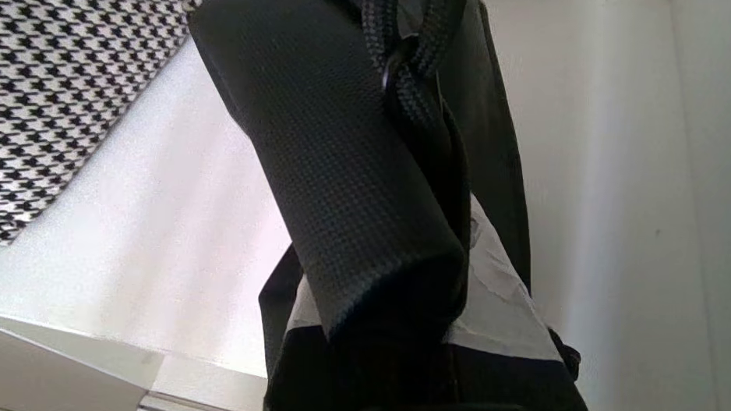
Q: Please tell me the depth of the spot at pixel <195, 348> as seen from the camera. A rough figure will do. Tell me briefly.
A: It's 0.47 m away.
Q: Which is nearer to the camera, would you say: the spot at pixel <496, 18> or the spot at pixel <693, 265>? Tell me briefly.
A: Going with the spot at pixel <693, 265>.
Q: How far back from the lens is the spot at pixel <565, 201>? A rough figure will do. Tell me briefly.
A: The depth is 0.47 m.
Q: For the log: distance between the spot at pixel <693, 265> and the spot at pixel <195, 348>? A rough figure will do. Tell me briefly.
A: About 0.44 m.
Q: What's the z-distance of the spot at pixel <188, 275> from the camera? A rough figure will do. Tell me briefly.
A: That's 0.51 m.
